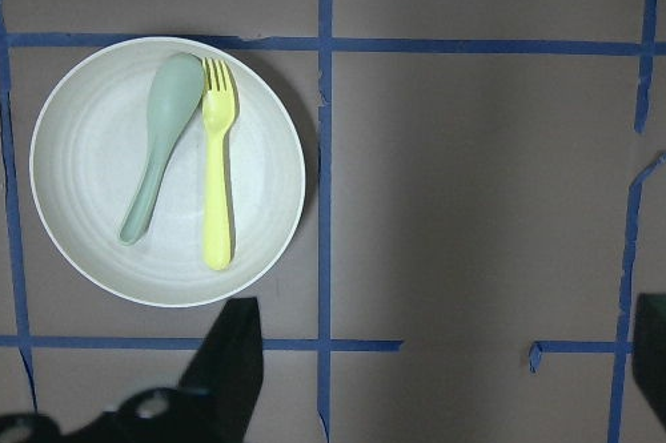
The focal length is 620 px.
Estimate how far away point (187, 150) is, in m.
0.47
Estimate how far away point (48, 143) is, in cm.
45.9
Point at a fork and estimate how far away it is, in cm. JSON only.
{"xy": [220, 96], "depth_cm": 45.3}
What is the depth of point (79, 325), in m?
0.50
